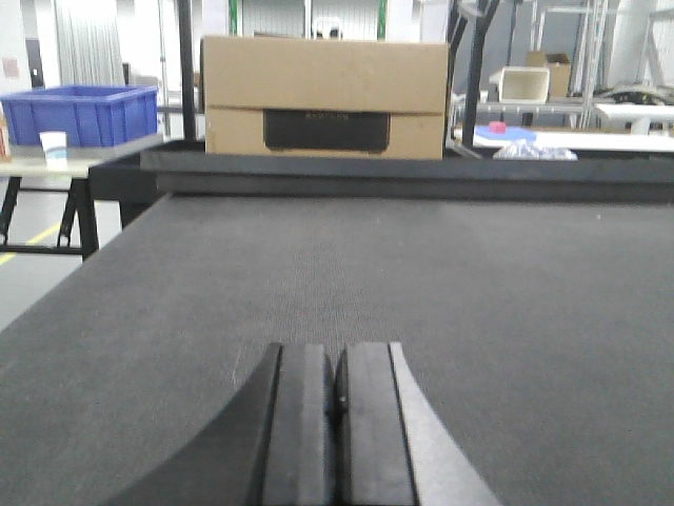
what is distance of the cardboard box at 323,98 to the camera
1) 96 cm
2) 44 cm
=> 1)
Looking at this photo, what's the depth of point 20,367?
1) 29 cm
2) 43 cm
=> 2)
If you stretched a string from the blue bin at 83,115 straight to the cardboard box at 323,98, how long would it be?
1) 156 cm
2) 83 cm
=> 2)
Find the depth of point 573,324.
1) 33 cm
2) 52 cm
=> 2)
What depth would a depth sensor at the camera report for the blue bin at 83,115?
1) 218 cm
2) 327 cm
3) 97 cm
4) 145 cm
=> 4)
